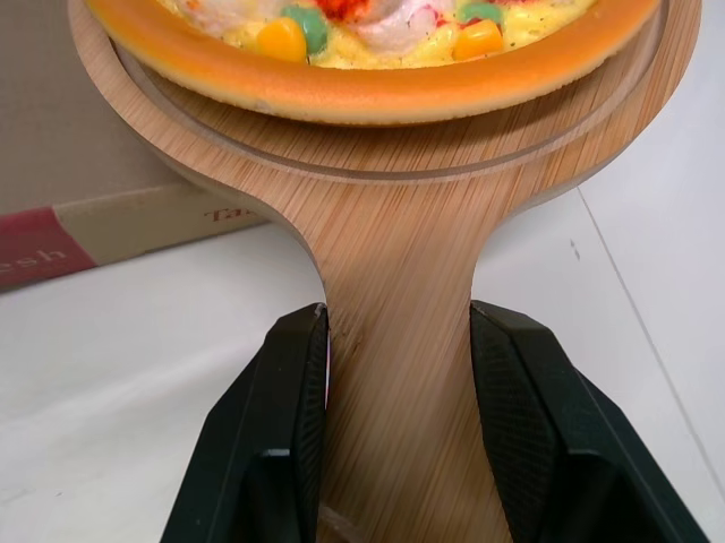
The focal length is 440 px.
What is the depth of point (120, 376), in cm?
16.4
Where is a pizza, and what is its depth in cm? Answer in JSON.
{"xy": [364, 44], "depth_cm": 11.1}
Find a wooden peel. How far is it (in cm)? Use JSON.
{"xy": [393, 209], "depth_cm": 10.6}
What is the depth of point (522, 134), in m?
0.11
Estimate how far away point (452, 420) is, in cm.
8.8
